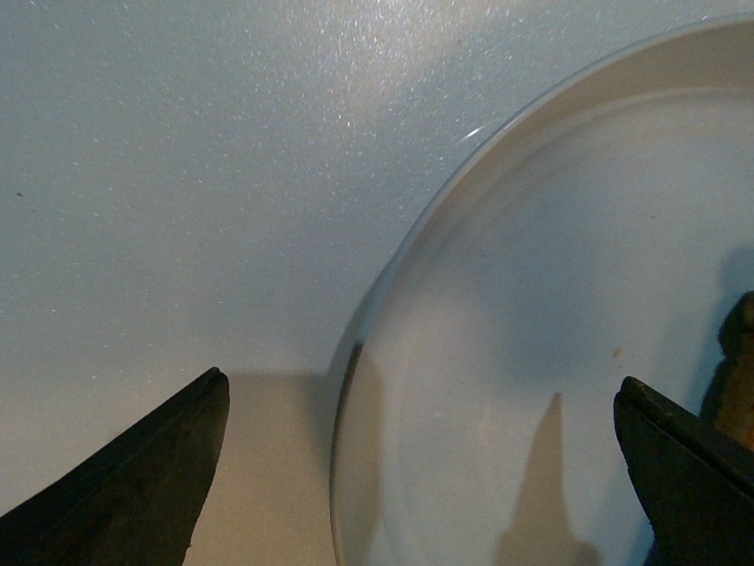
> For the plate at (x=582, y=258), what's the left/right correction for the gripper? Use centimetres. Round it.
Right: 4 centimetres.
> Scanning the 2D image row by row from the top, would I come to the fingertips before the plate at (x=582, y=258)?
No.
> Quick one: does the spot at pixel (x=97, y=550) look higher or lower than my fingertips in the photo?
The spot at pixel (x=97, y=550) is lower in the photo.
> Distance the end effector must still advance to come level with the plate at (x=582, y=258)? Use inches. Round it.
Approx. 1 inch.
